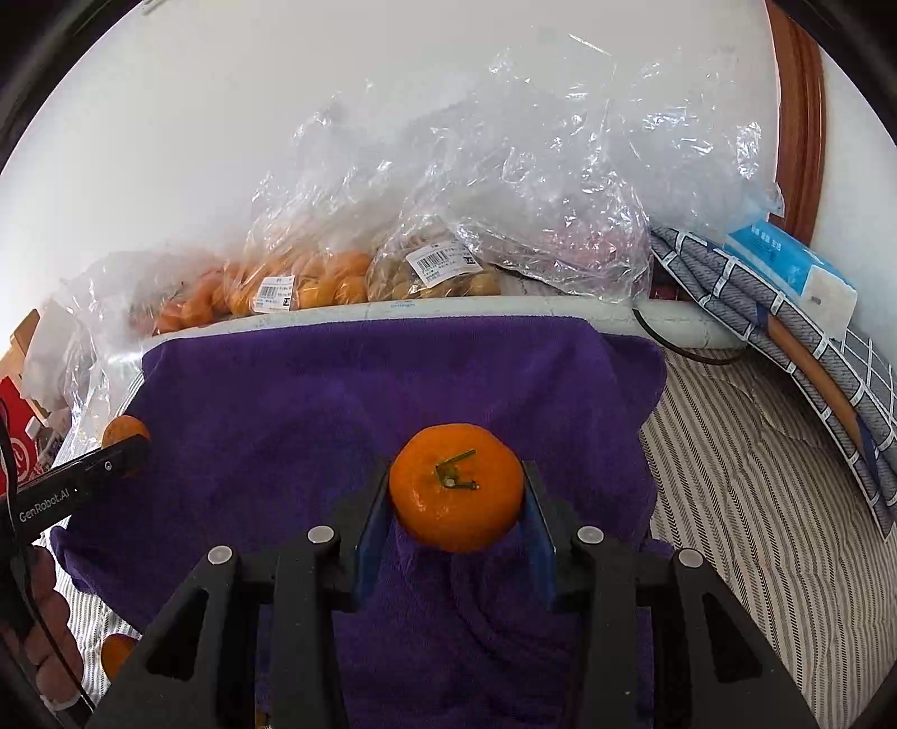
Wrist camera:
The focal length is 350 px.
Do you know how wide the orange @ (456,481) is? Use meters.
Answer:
About 0.039 meters.
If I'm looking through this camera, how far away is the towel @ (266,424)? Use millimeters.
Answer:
About 194 millimeters.
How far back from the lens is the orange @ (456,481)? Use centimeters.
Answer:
About 9.3 centimeters.
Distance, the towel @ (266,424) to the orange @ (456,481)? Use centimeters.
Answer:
About 15.6 centimeters.
